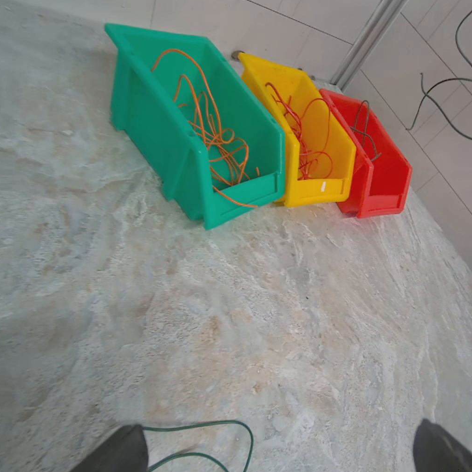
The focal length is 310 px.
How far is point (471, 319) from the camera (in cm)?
50.8
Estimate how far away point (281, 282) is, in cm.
33.3
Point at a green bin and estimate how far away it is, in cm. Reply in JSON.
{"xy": [147, 114], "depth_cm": 28.0}
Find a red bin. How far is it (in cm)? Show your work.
Pixel: (392, 176)
Endpoints: (361, 102), (379, 215)
Span in the image = sqrt((379 - 361)**2 + (215 - 102)**2) = 114 px
Real span ~ 18.3 cm
Depth = focal length * real span / span in the image = 310 * 18.3 / 114 = 49.8 cm
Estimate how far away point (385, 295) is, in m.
0.419
